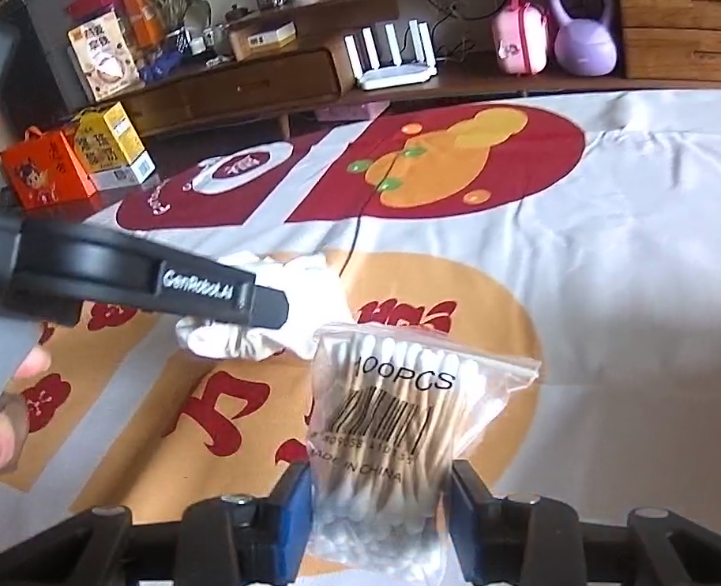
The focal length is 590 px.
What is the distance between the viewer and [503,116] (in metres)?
0.521

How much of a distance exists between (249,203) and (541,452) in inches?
13.75

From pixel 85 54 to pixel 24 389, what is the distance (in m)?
2.103

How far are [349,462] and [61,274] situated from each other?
86 mm

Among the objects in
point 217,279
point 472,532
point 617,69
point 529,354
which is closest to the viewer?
point 472,532

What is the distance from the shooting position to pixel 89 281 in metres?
0.138

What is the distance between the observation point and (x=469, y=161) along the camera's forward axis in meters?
0.459

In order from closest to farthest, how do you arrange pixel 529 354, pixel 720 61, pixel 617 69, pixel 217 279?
pixel 217 279 < pixel 529 354 < pixel 720 61 < pixel 617 69

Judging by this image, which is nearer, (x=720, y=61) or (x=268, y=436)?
(x=268, y=436)

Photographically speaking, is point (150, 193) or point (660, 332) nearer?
point (660, 332)

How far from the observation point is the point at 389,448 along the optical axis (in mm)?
142

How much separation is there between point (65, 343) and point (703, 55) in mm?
1585

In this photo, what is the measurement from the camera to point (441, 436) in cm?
14.2

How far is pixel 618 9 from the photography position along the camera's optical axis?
4.335 ft

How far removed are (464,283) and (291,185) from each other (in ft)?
0.742

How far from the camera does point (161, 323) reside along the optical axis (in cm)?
38.4

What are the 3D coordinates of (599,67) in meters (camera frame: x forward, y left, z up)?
(1.432, -0.643, 0.627)

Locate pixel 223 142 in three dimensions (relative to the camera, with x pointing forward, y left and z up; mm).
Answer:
(2069, 502, 553)

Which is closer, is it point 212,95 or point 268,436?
point 268,436

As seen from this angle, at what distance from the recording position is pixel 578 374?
256mm

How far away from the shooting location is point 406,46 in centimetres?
177.1

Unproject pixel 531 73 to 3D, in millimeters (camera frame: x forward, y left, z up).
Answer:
(1556, -482, 637)

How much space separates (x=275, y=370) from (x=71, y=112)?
2.301 metres
